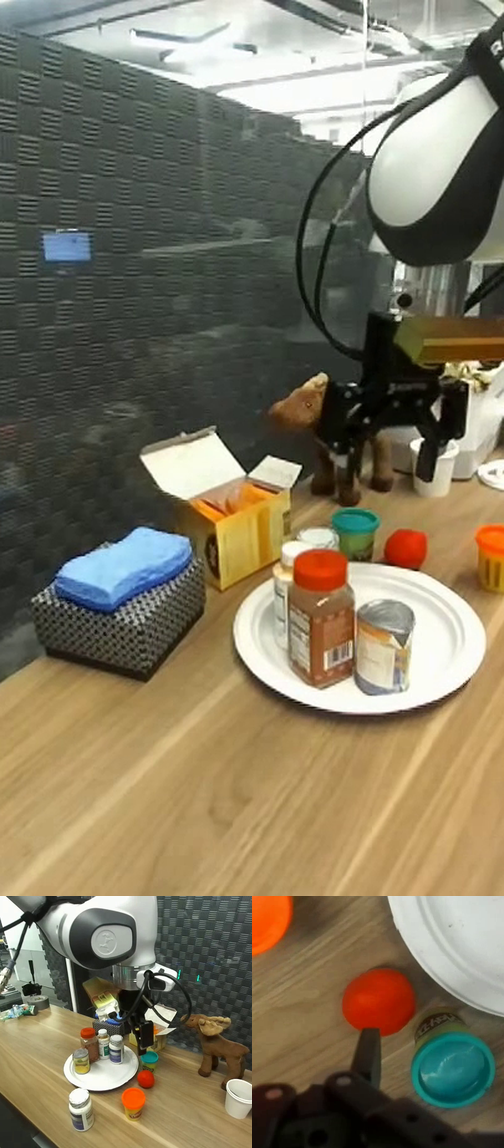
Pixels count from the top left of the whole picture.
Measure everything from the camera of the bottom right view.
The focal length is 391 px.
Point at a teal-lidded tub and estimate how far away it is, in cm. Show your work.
Location: (453, 1068)
Edges: (415, 1091), (474, 1035)
Size in the image = sqrt((474 - 415)^2 + (1091 - 1035)^2) = 81 px
Actual size ≈ 4.9 cm
Distance = focal length * actual size / size in the image = 391 * 4.9 / 81 = 23.7 cm
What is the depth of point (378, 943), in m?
0.255
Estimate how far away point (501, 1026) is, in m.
0.286
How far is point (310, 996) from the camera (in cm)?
26.4
